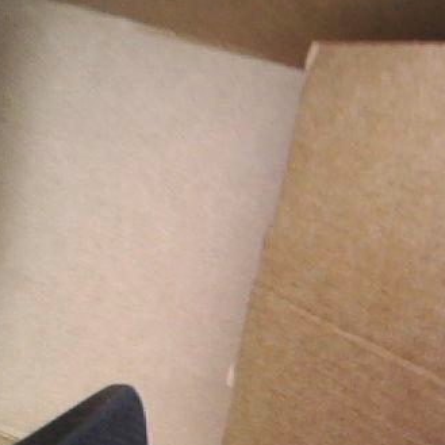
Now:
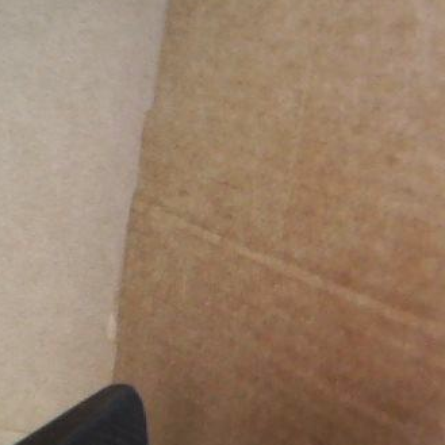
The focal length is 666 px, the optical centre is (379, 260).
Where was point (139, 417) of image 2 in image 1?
on the gripper
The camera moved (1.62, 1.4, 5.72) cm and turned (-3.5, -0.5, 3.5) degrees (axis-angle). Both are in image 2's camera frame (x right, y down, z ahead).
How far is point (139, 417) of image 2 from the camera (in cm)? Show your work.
In image 1: it moves with the camera, so can't triangulate
Depth by eye ≈ 11.8 cm
